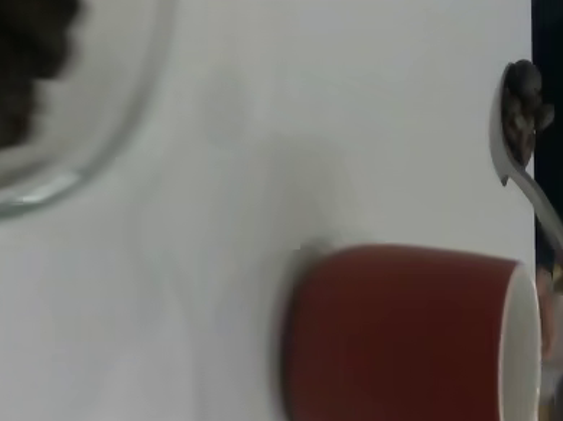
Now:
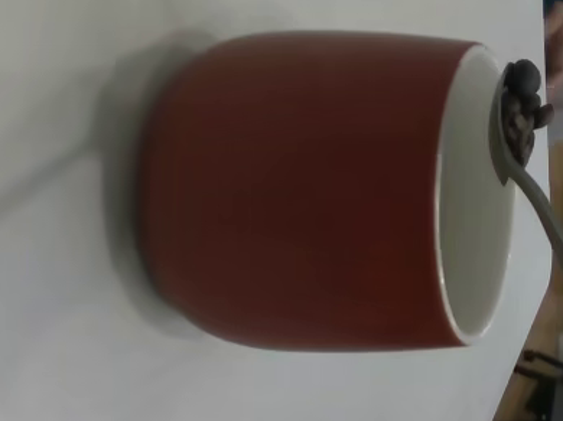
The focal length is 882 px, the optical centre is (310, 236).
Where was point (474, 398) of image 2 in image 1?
out of view
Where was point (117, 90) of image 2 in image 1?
[283, 276]
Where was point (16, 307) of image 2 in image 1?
[219, 406]
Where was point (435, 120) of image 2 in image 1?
[501, 310]
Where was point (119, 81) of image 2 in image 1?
[284, 270]
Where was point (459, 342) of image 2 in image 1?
out of view
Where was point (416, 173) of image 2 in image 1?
[489, 341]
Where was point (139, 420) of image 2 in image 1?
out of view
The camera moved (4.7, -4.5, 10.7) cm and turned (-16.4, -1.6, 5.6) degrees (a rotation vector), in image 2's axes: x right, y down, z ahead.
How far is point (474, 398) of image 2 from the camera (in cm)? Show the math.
Same point in image 1: out of view, so can't triangulate
Estimated depth ≈ 60.3 cm
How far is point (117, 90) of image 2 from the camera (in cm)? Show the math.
Same point in image 1: (283, 276)
Lens distortion: small
Without the rotation = (283, 276) rotated by (16.4, 1.6, -5.6) degrees = (299, 21)
Disparity in x = 299 − 117 = 182 px
Pixels from centre = 299 − 310 = -11 px
Depth = (focal length × move right − pixels from centre × move ahead) ÷ disparity = (882 × 4.7 − (-11) × 10.7) ÷ 182 = (4145.4 − (-117.7)) ÷ 182 = 4263.1 ÷ 182 = 23.4 cm
